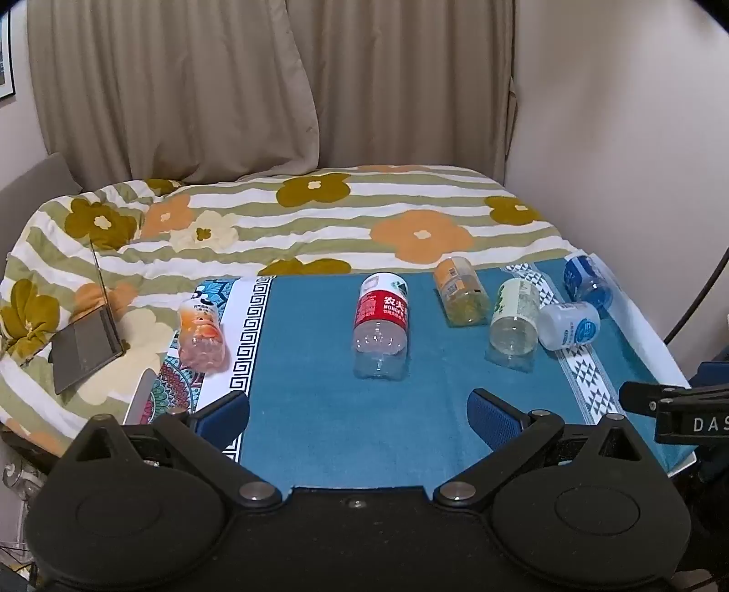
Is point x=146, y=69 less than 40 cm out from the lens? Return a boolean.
false
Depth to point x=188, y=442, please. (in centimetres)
About 7.2 cm from the camera.
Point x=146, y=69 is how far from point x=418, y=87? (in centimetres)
Just about 117.7 cm.
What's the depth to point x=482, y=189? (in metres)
It's roughly 1.163 m from the lens.
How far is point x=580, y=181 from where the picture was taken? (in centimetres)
Maybe 91.3 cm.
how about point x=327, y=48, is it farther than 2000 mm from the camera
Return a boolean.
false
